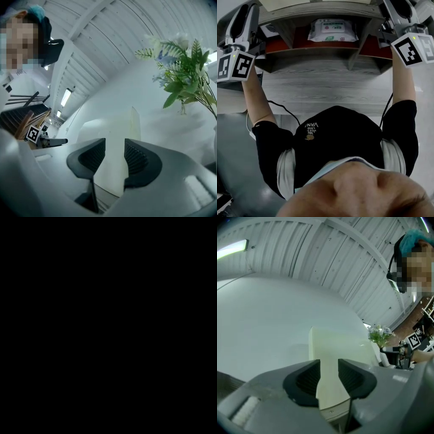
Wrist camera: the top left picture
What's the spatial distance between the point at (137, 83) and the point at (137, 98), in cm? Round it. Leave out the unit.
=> 18
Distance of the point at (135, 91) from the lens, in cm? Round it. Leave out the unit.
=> 38
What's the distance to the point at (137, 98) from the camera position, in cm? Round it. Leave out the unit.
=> 33
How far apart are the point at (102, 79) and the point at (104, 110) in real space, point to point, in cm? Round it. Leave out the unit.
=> 131
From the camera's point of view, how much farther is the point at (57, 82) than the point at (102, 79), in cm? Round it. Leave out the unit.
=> 25
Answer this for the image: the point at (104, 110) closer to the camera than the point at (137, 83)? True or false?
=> false
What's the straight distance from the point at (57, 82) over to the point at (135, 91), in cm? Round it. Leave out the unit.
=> 254
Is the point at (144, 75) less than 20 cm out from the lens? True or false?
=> false
